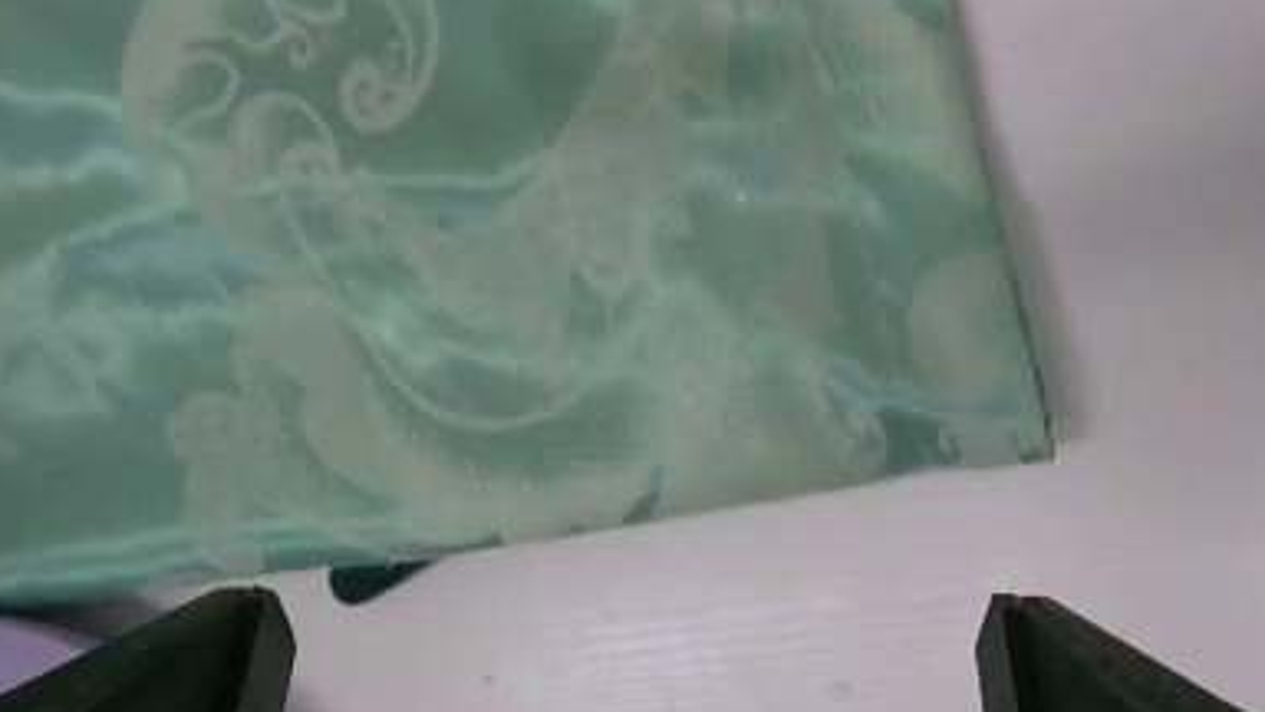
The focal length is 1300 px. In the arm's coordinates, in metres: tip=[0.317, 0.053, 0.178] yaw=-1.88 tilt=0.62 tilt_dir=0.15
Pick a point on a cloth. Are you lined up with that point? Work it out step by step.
Cloth: at (199, 120)
Spot straight below the gripper: (864, 340)
Offset right in the picture ~ -0.167 m
Offset up in the picture ~ 0.044 m
Picture right, in the arm's axes = (cos(yaw), sin(yaw)) = (cos(-1.88), sin(-1.88)) = (-0.304, -0.953)
Picture up, in the arm's axes = (-sin(yaw), cos(yaw)) = (0.953, -0.304)
Move = offset right * picture right + offset up * picture up = -0.167 * (-0.304, -0.953) + 0.044 * (0.953, -0.304) = (0.093, 0.146) m
Goal = tip + move = (0.317, 0.053) + (0.093, 0.146) = (0.410, 0.199) m
Distance to move = sqrt(0.093**2 + 0.146**2) = 0.173 m
Lined up (within 0.02 m)? 0.173 >= 0.02, so no
